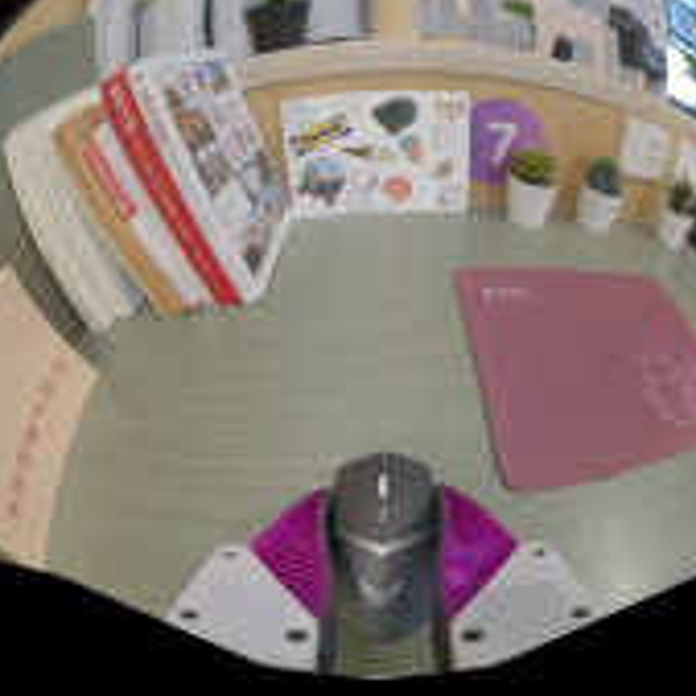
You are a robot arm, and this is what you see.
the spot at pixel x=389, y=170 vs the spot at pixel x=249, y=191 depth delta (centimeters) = 5.9
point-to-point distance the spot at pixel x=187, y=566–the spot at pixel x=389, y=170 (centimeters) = 42.5
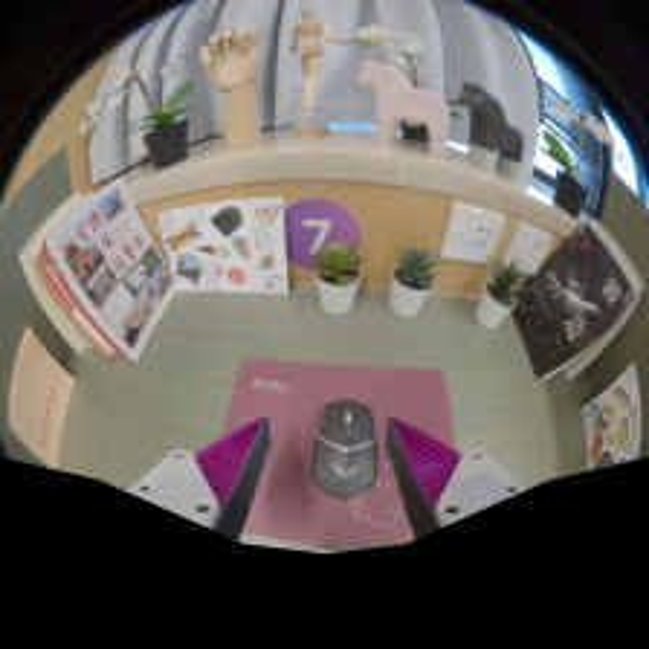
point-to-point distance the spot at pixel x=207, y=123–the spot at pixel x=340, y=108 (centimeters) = 42.9
